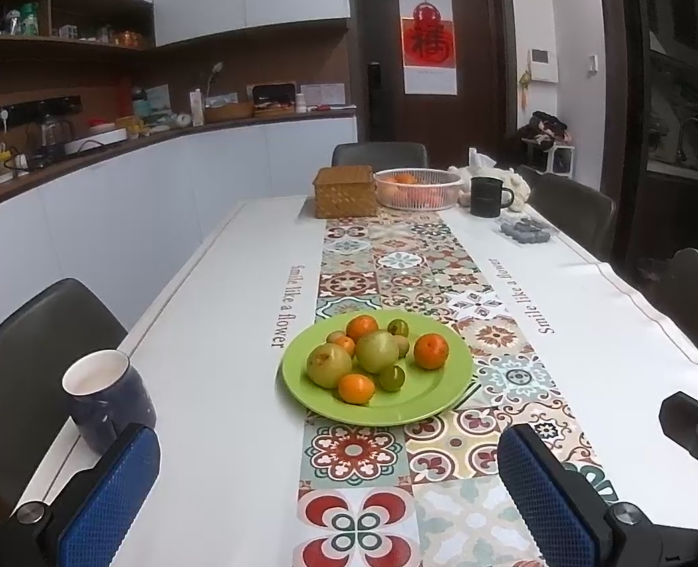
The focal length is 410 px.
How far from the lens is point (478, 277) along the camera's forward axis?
0.708 m

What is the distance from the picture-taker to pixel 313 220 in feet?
3.504

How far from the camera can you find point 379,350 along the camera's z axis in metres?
0.451

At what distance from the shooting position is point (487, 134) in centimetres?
244.4

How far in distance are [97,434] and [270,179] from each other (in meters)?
1.916

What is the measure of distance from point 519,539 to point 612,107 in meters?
2.084

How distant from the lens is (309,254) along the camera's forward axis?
0.835 metres

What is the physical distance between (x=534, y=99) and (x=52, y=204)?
2.502 metres

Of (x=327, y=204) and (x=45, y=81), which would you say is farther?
(x=45, y=81)

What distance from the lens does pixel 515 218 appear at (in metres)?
0.935

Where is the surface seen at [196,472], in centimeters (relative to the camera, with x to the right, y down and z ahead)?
(-14.5, 18.0, 34.4)

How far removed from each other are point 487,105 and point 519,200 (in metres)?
1.628

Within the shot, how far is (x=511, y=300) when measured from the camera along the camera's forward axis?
62.5 cm

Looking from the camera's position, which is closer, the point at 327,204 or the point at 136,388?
the point at 136,388

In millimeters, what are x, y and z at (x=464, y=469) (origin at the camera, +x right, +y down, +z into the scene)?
(108, 168, 338)

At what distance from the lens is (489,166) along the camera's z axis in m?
1.162

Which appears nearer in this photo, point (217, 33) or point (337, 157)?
point (337, 157)

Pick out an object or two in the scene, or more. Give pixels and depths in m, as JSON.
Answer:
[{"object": "tiled runner", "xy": [400, 271], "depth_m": 0.743}, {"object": "navy mug", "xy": [106, 399], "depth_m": 0.327}, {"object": "green plate", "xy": [378, 368], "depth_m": 0.449}]
